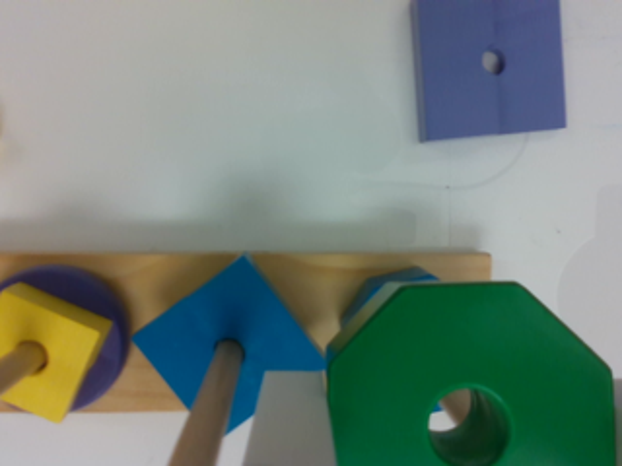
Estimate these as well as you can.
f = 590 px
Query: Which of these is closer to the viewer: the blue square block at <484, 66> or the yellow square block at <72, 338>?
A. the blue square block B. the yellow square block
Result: B
